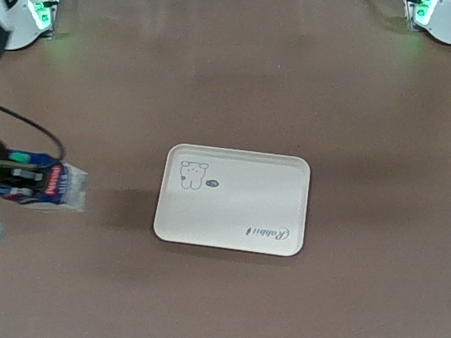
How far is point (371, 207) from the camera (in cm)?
112.8
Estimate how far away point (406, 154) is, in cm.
116.7
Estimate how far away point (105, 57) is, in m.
1.275
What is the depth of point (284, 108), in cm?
121.9
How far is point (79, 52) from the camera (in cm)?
128.0
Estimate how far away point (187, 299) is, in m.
1.071
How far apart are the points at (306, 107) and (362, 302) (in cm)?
44.6
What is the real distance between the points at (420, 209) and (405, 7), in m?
0.521
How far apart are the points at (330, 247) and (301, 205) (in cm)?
10.5
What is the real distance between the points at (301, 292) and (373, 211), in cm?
22.9
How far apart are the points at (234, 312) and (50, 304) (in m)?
0.362
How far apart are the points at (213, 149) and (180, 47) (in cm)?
28.0
